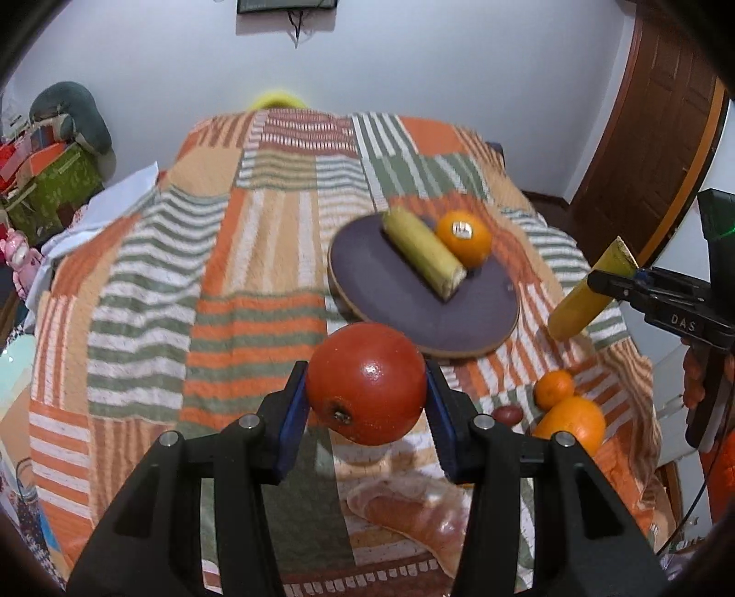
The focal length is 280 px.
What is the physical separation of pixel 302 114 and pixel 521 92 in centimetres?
139.5

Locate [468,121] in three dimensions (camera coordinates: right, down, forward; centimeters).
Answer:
(53.8, -94.0, 123.7)

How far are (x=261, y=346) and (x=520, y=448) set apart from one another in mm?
184

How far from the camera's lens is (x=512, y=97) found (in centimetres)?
112.4

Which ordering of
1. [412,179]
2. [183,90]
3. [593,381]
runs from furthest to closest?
[183,90]
[412,179]
[593,381]

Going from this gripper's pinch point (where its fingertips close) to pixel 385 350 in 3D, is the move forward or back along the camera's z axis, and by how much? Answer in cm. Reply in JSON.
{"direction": "back", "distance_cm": 3.3}

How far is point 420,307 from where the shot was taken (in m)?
0.249

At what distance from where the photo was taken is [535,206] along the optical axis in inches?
67.55

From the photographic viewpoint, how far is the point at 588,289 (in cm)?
18.6

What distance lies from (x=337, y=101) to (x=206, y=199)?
1068mm

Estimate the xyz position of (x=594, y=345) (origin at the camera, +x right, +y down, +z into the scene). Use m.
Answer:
(0.275, 0.060, 0.259)

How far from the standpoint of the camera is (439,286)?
0.249 meters

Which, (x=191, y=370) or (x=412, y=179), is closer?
(x=191, y=370)

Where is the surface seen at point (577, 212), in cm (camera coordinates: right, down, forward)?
(161.4, -64.6, 167.2)

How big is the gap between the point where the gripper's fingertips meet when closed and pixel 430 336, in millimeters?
105

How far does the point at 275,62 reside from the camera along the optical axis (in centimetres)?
83.5

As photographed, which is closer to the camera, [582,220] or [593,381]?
[593,381]

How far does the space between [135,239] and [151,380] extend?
16.0cm

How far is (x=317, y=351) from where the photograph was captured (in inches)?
4.09

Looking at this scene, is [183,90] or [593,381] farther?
[183,90]

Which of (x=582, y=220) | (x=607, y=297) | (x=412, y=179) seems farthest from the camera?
(x=582, y=220)

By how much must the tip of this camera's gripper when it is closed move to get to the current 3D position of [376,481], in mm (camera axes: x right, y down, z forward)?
(5, 81, 18)

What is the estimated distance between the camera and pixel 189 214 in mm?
282

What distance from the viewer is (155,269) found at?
0.213 m

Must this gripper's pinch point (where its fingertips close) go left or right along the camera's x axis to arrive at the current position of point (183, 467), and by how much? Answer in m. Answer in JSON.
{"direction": "left", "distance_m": 0.050}

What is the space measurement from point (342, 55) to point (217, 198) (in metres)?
1.071

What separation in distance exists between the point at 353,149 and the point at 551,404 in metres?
0.479
